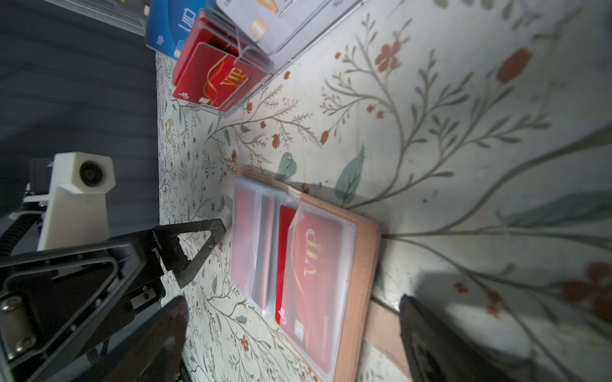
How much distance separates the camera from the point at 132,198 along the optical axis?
0.591m

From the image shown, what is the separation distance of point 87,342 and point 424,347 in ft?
0.640

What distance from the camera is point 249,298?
0.182m

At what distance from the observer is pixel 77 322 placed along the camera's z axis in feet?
0.376

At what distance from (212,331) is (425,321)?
0.307m

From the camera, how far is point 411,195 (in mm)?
98

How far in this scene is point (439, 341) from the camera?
72mm

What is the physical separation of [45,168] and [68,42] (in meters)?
0.559

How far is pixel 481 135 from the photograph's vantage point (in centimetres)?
7.9

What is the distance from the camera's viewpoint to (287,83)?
0.164 m

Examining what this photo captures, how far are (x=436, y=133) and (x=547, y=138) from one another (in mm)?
31

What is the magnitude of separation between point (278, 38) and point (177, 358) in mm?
170

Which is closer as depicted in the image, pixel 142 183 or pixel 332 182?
pixel 332 182

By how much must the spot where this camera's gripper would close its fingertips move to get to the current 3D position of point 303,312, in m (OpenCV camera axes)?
(0.007, 0.028, 0.047)

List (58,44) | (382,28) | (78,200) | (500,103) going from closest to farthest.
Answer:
(500,103), (382,28), (78,200), (58,44)

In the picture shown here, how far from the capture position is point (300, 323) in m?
0.145

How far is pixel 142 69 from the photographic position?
0.597 meters

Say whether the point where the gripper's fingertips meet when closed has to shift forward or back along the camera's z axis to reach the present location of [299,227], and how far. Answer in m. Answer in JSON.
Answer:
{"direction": "forward", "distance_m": 0.047}

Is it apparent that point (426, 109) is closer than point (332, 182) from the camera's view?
Yes

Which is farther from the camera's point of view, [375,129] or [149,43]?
[149,43]

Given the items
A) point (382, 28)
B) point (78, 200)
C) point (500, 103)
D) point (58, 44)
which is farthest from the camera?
point (58, 44)

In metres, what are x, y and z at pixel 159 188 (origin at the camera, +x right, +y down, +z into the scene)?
(-0.365, 0.007, 0.580)

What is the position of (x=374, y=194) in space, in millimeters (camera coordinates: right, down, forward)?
(42, 4, 112)

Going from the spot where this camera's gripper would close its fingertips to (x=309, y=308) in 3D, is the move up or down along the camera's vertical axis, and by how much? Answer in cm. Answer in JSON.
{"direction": "down", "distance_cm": 2.3}

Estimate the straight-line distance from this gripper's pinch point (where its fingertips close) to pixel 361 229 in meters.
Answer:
0.048

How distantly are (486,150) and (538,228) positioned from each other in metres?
0.028

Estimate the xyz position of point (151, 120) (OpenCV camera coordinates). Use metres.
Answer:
(-0.409, -0.176, 0.615)
